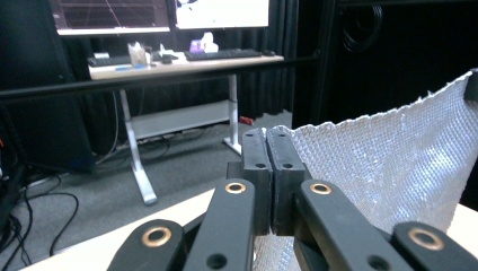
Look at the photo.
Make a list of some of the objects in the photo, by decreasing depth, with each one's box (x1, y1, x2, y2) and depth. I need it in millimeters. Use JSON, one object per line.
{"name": "black curtain", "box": [63, 0, 299, 154], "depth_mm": 2496}
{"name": "white desk", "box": [89, 53, 283, 204], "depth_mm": 1552}
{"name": "black keyboard", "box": [184, 50, 262, 61], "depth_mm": 1392}
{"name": "computer monitor", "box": [175, 0, 269, 29], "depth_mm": 1382}
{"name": "black keyboard", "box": [88, 53, 178, 67], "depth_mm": 1260}
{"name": "computer monitor", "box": [50, 0, 170, 36], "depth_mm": 1195}
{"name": "black coiled cable", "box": [342, 6, 383, 53], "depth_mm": 1117}
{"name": "white desk", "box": [25, 190, 478, 271], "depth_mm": 368}

